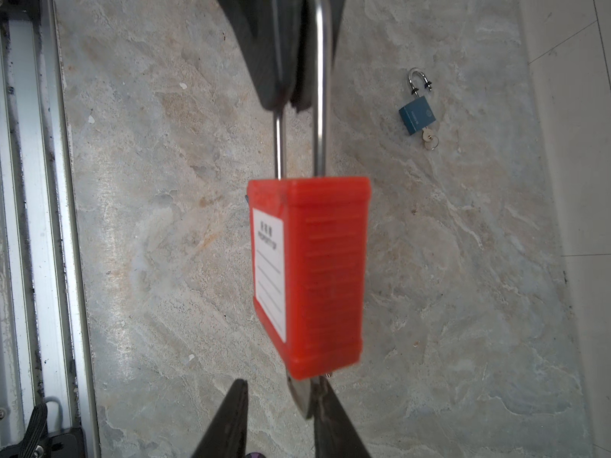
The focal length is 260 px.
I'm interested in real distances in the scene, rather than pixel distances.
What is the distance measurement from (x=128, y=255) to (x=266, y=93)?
0.920 feet

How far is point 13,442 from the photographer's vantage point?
207mm

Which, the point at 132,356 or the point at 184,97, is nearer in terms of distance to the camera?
the point at 132,356

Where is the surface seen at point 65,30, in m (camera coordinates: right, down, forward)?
(-0.273, -0.212, 0.276)

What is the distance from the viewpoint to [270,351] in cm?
30.9

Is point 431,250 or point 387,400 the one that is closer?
point 387,400

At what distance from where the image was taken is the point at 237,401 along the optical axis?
0.072 m

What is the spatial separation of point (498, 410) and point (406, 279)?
0.244 meters

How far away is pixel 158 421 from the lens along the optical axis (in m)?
0.258

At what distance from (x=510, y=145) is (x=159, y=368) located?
612 mm

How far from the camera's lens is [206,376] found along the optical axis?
280 millimetres

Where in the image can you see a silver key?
(300, 397)

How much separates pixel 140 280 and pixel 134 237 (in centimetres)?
4.6

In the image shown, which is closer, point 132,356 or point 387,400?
point 132,356

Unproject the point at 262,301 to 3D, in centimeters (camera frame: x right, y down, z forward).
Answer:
(-1.4, 2.1, 7.6)

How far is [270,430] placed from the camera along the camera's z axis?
0.297 m

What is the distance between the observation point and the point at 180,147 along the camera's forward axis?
0.992 ft

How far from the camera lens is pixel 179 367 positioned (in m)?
0.272

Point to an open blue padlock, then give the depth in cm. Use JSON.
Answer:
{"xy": [417, 115], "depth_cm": 40.8}
